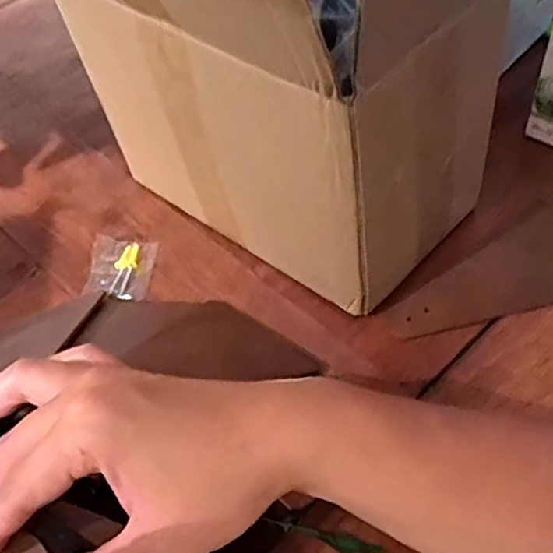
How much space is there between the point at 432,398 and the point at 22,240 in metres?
0.354

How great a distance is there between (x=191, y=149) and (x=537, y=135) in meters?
0.302

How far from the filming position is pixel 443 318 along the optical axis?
420 mm

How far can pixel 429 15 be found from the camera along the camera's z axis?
1.069ft

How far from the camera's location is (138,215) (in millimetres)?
527

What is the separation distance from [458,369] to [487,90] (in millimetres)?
185

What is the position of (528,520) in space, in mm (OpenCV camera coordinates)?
(116, 113, 257)

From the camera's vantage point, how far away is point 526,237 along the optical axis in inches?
17.75

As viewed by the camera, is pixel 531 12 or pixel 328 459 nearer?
pixel 328 459

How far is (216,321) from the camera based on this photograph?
42.7 cm

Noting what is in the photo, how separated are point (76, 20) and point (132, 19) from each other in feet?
0.246

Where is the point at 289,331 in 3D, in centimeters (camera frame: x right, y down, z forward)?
(1.0, 4.1, 43.3)

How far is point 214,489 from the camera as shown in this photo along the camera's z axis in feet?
0.790

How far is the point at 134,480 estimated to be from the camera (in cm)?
23.7

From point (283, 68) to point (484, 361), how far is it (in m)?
0.228

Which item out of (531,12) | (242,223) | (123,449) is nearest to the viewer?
(123,449)

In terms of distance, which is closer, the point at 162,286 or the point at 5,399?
the point at 5,399

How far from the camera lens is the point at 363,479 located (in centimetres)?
25.7

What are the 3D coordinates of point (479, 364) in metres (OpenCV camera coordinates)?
(0.139, 0.061, 0.395)

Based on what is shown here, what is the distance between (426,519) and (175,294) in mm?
268

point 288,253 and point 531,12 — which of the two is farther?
point 531,12

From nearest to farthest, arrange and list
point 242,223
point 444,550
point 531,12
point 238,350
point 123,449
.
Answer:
1. point 123,449
2. point 444,550
3. point 238,350
4. point 242,223
5. point 531,12

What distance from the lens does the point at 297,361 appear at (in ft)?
1.327
